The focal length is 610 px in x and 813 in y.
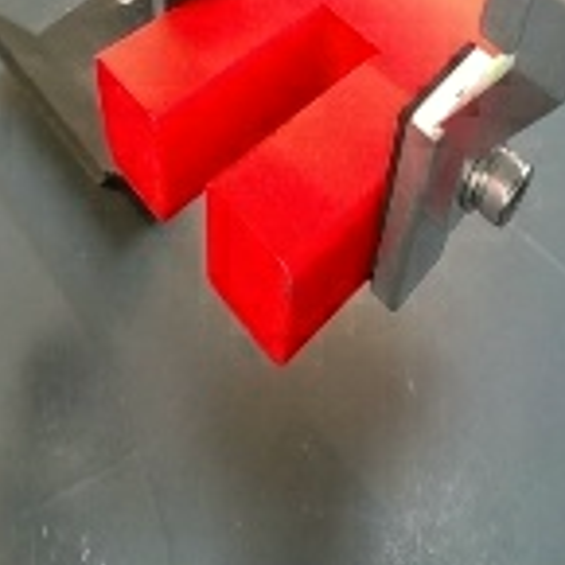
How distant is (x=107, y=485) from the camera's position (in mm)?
218

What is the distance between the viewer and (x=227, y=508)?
21.4 cm

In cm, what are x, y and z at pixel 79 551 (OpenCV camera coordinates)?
(-7.0, 7.0, 20.7)

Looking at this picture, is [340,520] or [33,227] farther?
[33,227]

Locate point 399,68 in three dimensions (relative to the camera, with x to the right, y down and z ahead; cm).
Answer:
(2.8, -3.8, 14.7)

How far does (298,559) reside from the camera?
20.6 centimetres

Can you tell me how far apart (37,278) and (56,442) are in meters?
0.061

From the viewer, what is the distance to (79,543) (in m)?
0.208

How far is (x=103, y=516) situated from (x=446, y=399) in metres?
0.129

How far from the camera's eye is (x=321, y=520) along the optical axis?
21.2cm

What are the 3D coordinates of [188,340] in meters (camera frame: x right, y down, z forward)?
(-0.038, 0.017, 0.243)

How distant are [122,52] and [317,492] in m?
0.131

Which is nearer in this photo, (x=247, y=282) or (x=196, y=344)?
(x=247, y=282)

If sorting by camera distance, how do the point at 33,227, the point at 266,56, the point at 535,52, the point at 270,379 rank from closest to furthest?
the point at 535,52
the point at 266,56
the point at 270,379
the point at 33,227

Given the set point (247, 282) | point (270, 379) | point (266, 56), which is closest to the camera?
point (247, 282)

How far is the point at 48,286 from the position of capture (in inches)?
10.06

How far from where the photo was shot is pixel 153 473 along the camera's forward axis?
219 millimetres

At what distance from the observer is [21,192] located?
279 mm

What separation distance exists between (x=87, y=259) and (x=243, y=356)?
0.079 metres

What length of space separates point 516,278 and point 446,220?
143 millimetres

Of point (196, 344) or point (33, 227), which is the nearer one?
point (196, 344)

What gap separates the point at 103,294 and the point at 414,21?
156mm

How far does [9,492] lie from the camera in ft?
0.710
